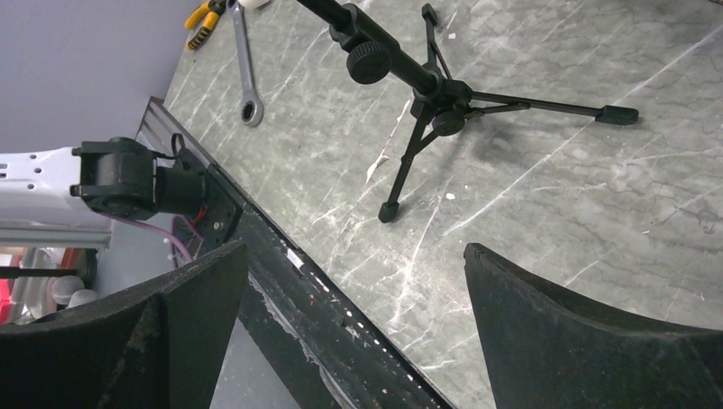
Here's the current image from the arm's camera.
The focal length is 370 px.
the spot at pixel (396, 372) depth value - 31.4 cm
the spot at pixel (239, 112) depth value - 51.4 cm
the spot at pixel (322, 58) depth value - 42.3 cm
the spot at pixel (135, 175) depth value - 42.1 cm
